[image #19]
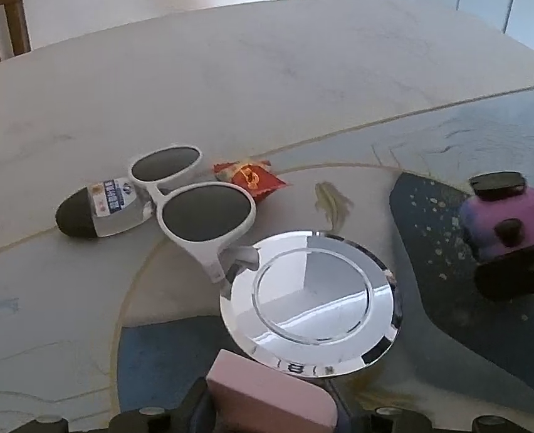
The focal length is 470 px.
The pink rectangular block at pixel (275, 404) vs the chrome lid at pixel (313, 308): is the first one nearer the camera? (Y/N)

Y

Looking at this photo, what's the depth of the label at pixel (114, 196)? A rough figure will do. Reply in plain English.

Maybe 24 cm.

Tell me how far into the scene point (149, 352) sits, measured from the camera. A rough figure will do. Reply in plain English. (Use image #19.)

Approximately 19 cm.

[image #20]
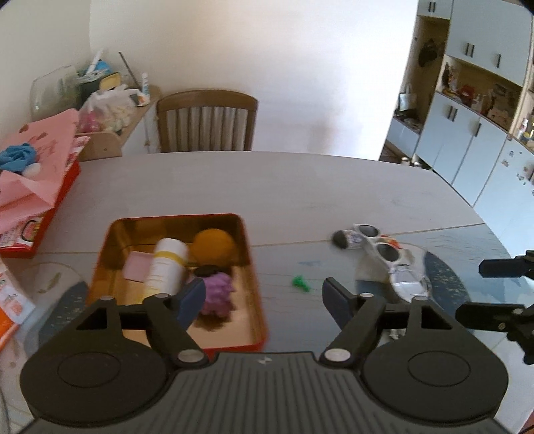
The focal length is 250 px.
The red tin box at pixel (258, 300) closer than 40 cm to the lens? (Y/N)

Y

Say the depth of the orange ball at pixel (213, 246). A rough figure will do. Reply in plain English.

About 29 cm from the camera.

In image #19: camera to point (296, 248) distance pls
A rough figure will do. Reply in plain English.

Point (296, 248) sits about 20 cm away.

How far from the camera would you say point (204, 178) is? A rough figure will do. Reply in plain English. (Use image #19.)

It's 28 cm away.

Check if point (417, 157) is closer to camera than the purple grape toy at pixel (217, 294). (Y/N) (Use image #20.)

N

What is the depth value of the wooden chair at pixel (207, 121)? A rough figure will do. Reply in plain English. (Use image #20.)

107 cm.

